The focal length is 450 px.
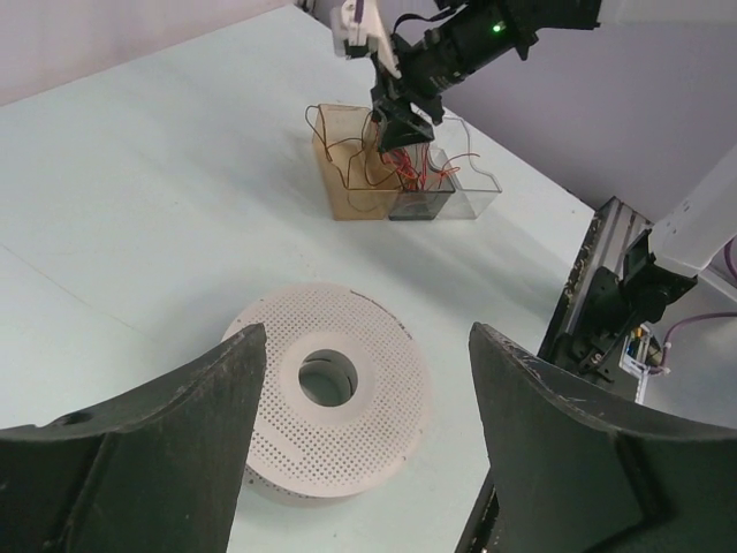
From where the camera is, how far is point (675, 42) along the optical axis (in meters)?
0.67

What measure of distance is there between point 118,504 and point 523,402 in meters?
0.08

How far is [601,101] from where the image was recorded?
0.76m

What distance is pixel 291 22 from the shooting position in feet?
2.74

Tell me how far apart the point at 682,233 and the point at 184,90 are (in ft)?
2.19

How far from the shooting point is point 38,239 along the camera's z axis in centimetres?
45.5

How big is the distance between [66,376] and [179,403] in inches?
15.61

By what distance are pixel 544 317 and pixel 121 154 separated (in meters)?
0.59

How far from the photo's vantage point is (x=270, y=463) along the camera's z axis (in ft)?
1.15

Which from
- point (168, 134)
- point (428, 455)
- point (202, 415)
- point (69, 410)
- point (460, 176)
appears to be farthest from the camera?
point (460, 176)

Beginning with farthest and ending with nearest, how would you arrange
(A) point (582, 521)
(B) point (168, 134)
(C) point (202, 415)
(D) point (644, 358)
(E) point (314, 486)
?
(D) point (644, 358) → (B) point (168, 134) → (E) point (314, 486) → (C) point (202, 415) → (A) point (582, 521)

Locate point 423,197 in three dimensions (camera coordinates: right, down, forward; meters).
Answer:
(0.068, -0.110, 0.601)

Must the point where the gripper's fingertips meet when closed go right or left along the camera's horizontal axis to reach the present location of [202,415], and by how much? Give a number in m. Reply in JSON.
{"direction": "left", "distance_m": 0.034}

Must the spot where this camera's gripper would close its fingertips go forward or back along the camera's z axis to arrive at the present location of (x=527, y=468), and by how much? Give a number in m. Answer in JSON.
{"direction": "back", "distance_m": 0.053}

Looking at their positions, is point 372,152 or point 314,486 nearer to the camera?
point 314,486

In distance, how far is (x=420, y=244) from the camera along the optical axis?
62.6cm

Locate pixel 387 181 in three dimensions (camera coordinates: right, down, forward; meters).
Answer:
(0.021, -0.134, 0.615)

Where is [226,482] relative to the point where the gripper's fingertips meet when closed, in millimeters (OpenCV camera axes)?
(-34, 32, -40)

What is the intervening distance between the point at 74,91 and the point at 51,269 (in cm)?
27.5

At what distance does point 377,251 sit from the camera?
59.2 centimetres

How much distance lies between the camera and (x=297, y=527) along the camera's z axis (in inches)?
15.37

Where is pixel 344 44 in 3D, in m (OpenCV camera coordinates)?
(-0.025, -0.217, 0.411)

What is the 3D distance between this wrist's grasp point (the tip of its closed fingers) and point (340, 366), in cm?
29.0

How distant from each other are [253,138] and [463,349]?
40.7 cm

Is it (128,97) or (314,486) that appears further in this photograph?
(128,97)

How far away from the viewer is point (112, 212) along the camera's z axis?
49.9cm

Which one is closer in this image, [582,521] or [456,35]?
[582,521]
